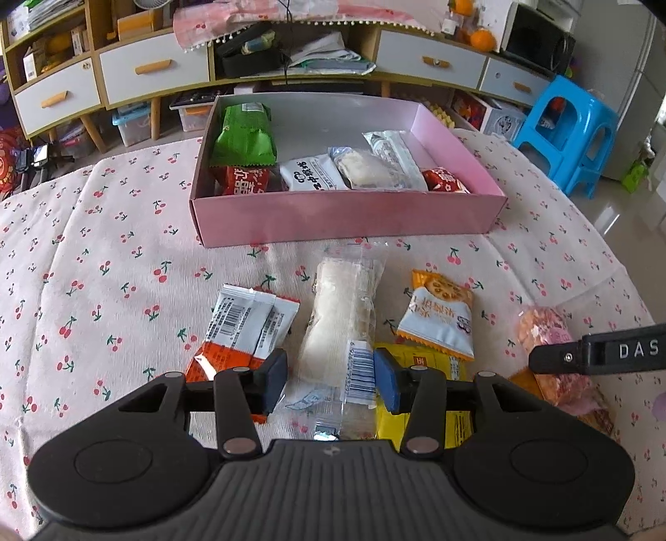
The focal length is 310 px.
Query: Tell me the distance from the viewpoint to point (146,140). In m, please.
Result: 0.892 metres
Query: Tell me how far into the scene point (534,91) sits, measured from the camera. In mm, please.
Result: 992 millimetres
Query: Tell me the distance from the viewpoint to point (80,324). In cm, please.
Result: 16.2 centimetres
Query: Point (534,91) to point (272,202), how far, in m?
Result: 1.515 metres
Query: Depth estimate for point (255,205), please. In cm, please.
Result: 19.0 centimetres
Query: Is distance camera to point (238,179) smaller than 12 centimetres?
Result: No
